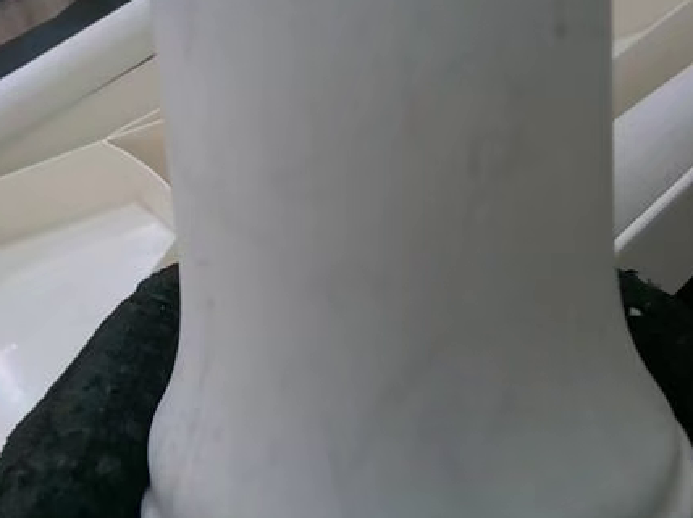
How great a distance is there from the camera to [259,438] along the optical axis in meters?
0.058

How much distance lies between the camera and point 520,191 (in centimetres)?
6.1

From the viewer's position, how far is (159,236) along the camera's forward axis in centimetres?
26.0

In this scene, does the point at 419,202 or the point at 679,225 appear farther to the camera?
the point at 679,225

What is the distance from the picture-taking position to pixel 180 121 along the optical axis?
6.5 centimetres

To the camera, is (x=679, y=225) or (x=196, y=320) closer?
(x=196, y=320)

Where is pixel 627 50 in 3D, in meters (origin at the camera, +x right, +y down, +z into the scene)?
(0.088, -0.065, 0.207)

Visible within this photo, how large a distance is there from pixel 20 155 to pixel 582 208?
30.9cm

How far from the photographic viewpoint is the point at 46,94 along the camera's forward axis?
317mm

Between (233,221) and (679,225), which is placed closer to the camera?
(233,221)

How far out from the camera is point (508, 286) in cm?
6.1

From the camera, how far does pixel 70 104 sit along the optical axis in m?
0.324

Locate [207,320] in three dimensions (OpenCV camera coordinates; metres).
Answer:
(-0.013, 0.006, 0.062)

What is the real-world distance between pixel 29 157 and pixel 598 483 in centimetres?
31.9

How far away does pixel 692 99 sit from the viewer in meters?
0.172

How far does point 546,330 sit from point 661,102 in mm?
138

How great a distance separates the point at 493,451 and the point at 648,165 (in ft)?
0.390

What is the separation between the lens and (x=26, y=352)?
0.232m

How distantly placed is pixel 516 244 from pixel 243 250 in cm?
2.5

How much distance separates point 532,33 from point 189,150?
34mm

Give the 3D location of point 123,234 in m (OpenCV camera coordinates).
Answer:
(-0.092, -0.010, 0.270)
